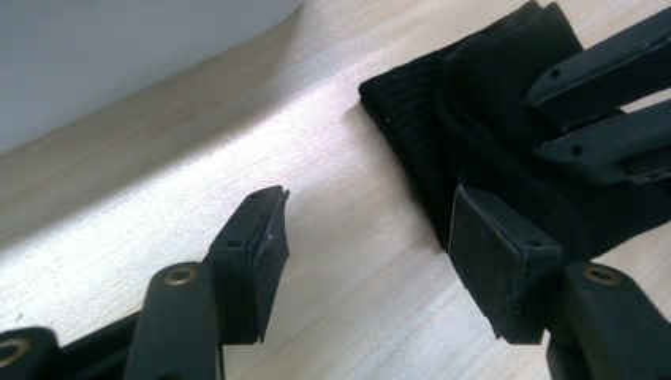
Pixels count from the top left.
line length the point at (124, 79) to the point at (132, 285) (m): 0.063
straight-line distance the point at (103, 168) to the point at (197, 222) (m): 0.034
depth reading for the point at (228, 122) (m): 0.122
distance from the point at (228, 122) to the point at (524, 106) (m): 0.095
